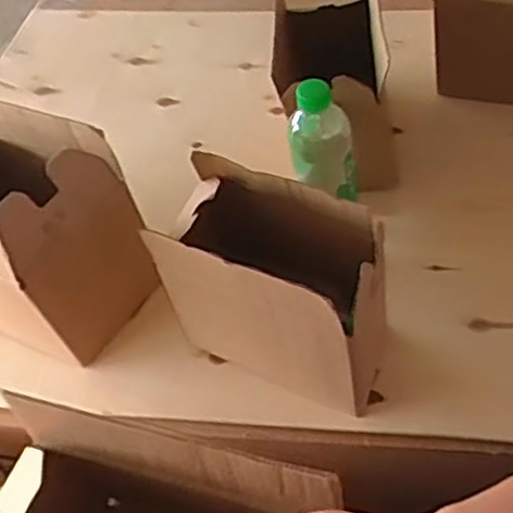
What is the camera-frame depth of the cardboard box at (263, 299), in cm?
66.2
